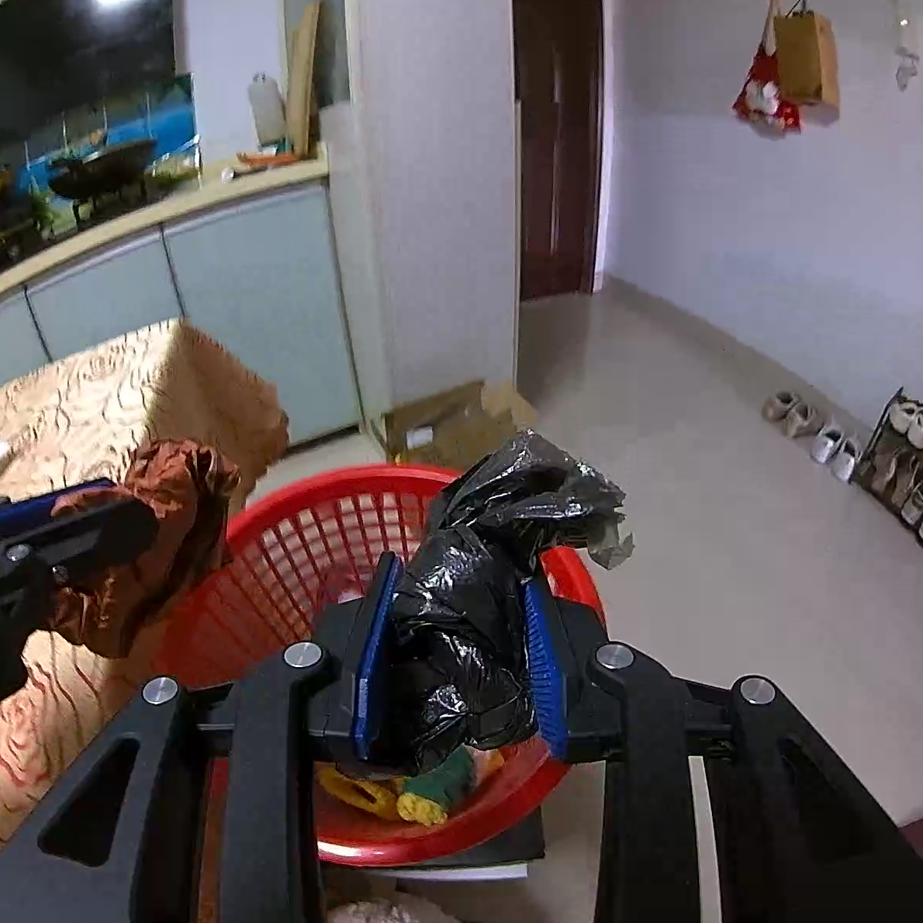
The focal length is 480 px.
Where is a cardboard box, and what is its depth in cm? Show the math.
Position in the image: (448, 429)
Opposite edges: (386, 453), (530, 404)
Size in pixels = sqrt((530 - 386)^2 + (453 - 404)^2) = 152 px
Real size ≈ 33.3 cm
Distance from the camera = focal length * real size / size in pixels = 480 * 33.3 / 152 = 105.2 cm
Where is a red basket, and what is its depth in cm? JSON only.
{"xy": [310, 541], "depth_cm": 26.9}
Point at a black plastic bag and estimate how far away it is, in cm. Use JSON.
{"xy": [530, 499], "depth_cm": 10.5}
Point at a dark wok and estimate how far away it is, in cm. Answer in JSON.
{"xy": [112, 167], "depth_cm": 76.0}
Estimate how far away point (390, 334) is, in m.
0.925
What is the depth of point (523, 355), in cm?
171.5
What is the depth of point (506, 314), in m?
1.028
